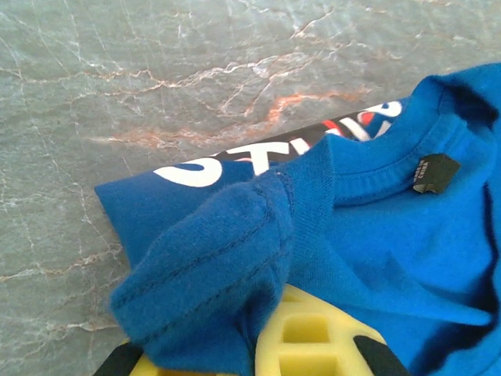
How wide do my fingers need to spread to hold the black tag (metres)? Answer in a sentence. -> Measured across, the black tag comes to 0.013 m.
